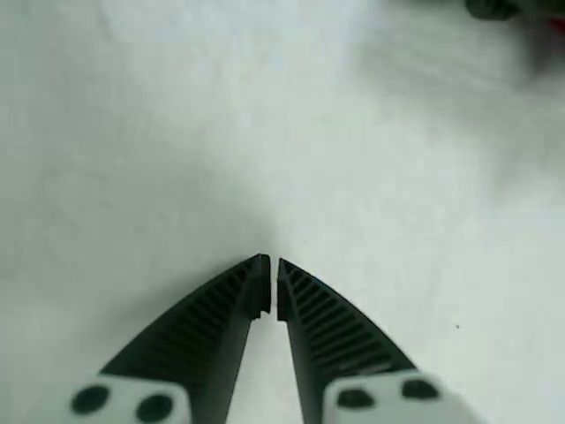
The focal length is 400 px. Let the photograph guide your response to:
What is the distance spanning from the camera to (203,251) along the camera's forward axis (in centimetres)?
12.5

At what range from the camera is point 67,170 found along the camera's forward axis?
118 millimetres

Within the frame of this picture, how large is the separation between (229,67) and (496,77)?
0.089 meters

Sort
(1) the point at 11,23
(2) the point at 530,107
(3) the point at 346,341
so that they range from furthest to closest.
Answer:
(2) the point at 530,107 → (1) the point at 11,23 → (3) the point at 346,341

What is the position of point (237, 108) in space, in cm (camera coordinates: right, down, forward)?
(-1.7, -3.2, 12.3)

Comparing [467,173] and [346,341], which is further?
[467,173]

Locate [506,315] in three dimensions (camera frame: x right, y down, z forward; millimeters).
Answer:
(76, 37, 141)

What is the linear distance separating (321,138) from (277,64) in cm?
2.6

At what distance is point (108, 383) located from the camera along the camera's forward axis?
2.89 inches

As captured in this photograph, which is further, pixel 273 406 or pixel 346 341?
pixel 273 406

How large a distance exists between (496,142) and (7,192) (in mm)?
155

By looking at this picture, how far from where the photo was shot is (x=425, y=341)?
0.451 ft

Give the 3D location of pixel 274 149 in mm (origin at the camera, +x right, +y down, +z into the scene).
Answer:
(-5, -20, 126)

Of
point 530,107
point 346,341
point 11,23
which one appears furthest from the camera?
point 530,107

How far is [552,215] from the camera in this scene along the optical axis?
5.57 inches

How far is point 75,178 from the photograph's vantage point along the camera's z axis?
11.8cm

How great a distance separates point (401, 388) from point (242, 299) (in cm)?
4.8

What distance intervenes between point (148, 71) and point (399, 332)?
11.6 cm

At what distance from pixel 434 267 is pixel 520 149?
5.0cm

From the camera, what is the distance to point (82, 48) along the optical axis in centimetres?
11.6

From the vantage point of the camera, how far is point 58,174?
11.7 cm

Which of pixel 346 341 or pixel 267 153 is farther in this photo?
pixel 267 153

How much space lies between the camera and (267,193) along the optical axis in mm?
127
